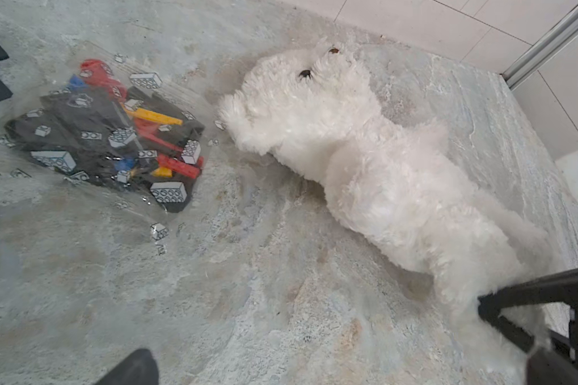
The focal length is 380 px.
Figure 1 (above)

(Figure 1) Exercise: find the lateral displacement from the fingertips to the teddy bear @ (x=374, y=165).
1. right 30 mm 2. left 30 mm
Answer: 1
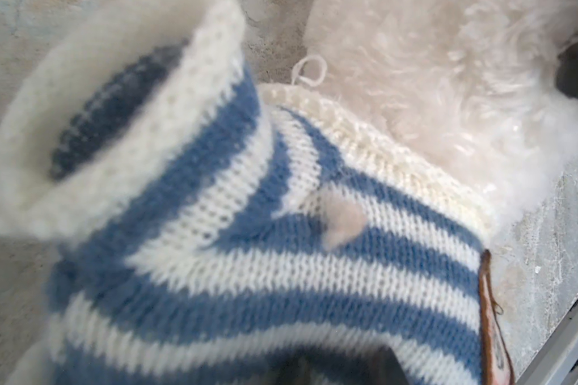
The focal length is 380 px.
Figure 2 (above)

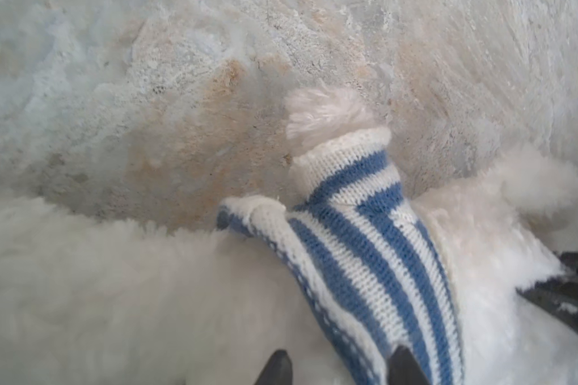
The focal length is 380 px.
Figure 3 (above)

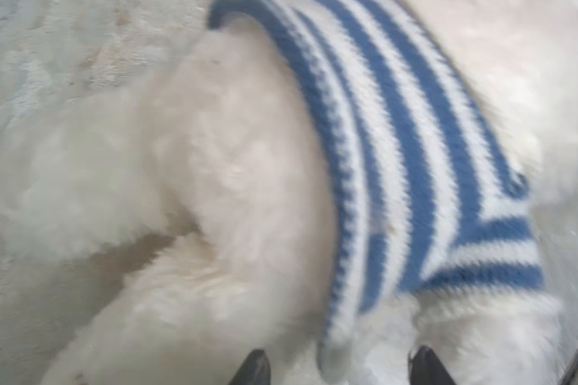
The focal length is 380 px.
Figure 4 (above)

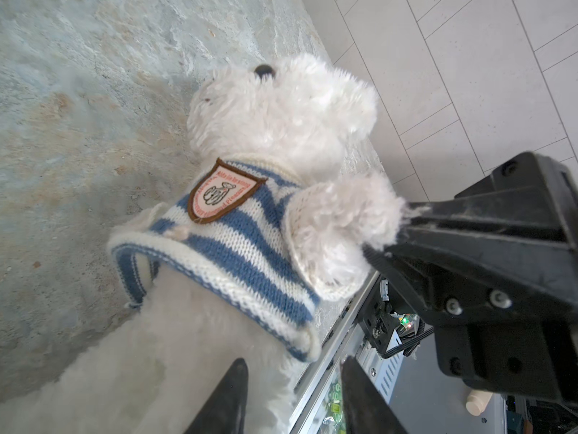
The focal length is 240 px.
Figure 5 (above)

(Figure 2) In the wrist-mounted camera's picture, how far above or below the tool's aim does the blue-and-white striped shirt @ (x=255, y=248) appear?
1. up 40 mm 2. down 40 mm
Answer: 1
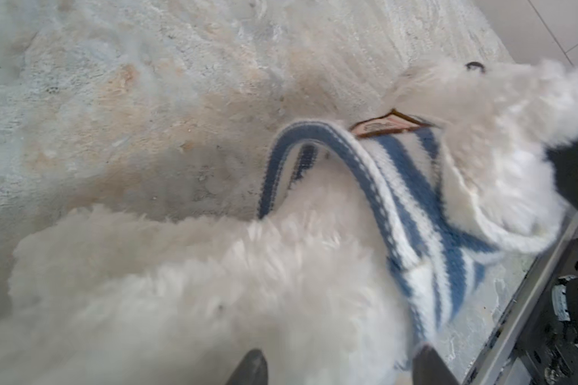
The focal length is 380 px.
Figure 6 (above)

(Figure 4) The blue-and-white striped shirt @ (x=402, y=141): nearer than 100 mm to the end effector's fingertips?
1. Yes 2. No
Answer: 1
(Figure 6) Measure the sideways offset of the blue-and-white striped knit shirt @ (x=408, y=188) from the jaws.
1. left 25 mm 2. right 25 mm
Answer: 2
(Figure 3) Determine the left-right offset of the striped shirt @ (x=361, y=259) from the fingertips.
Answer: Right 9 mm
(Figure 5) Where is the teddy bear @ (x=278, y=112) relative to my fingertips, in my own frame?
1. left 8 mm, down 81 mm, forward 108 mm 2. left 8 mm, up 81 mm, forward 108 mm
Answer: 2
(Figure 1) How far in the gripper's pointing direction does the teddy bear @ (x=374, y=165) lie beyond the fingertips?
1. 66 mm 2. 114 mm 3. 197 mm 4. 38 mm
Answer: 3
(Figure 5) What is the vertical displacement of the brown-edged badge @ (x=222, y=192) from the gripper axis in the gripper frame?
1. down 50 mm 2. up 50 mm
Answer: 2
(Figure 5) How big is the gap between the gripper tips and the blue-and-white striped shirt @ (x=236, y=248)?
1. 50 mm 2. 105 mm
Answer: 1
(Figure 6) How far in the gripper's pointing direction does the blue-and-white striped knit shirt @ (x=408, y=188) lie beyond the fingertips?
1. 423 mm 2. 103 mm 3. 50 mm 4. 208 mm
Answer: 3
